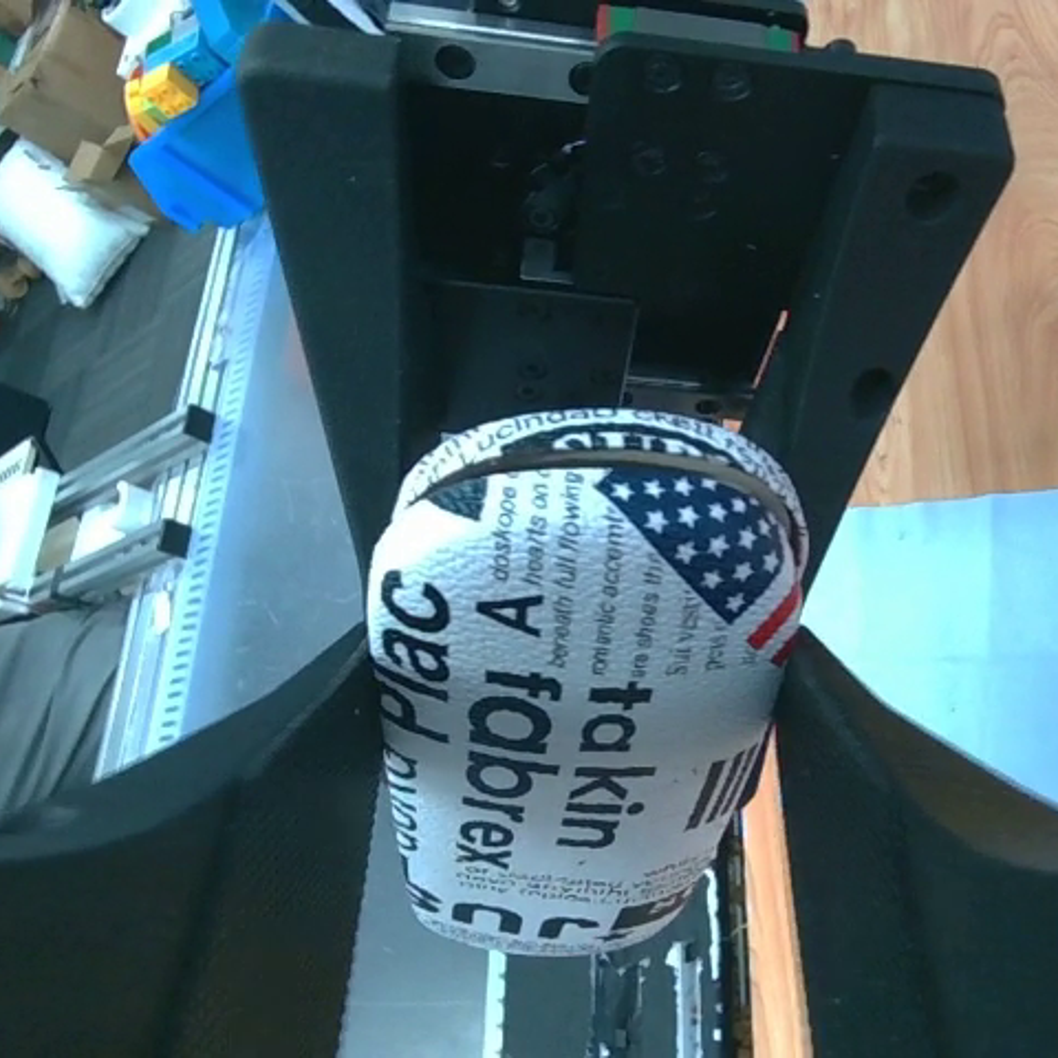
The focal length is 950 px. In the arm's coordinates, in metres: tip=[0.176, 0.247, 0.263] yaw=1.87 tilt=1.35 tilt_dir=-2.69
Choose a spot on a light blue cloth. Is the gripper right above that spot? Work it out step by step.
Light blue cloth: at (979, 600)
Going straight down, the gripper lands at: (586, 648)
Gap right in the image ≈ 0.000 m
Gap up in the image ≈ 0.086 m
Image right, in the arm's axes = (cos(yaw), sin(yaw)) = (cos(1.87), sin(1.87)) = (-0.295, 0.956)
Image up, in the arm's axes = (-sin(yaw), cos(yaw)) = (-0.956, -0.295)
Move = gap right × image right + gap up × image up = 0.000 × (-0.295, 0.956) + 0.086 × (-0.956, -0.295) = (-0.082, -0.025) m
Goal = tip + move = (0.176, 0.247) + (-0.082, -0.025) = (0.094, 0.222) m
Distance to move = √((-0.082)² + (-0.025)²) = 0.086 m
Lined up (within 0.02 m)? 0.086 ≥ 0.02, so no
